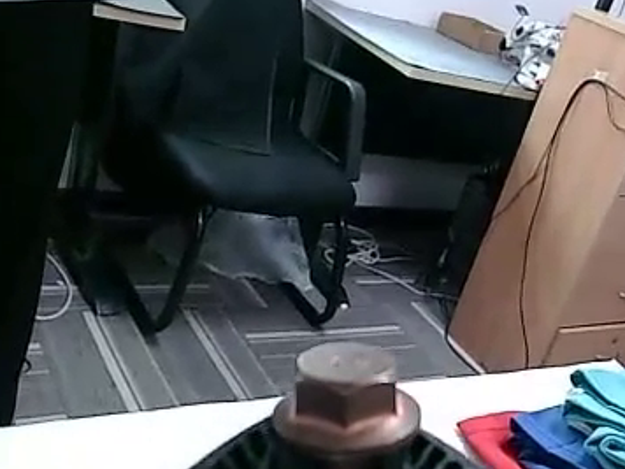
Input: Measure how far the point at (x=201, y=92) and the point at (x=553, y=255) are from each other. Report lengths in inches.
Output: 34.5
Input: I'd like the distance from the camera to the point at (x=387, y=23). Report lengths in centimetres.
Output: 211.6
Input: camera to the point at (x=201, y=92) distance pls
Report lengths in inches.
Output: 68.7
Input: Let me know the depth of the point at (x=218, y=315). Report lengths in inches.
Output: 72.3
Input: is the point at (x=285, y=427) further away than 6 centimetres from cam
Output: Yes
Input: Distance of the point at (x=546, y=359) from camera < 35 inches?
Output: No
